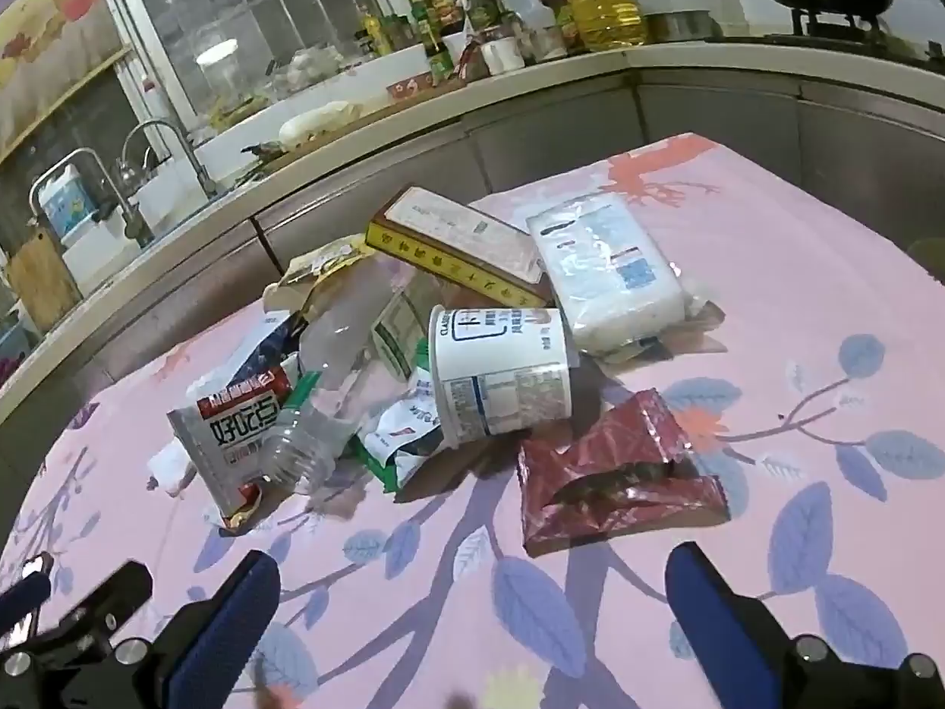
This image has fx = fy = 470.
To shift a zoomed-in viewing window from the silver snack pouch located at x=231, y=428 over to the white paper cup located at x=504, y=376, would the window move left or right?
Answer:
right
If I want to set a napkin beside the silver snack pouch located at x=231, y=428 on the side away from the white tissue pack located at x=609, y=269, which side of the silver snack pouch located at x=231, y=428 is that in the image, right or left?
Answer:
left
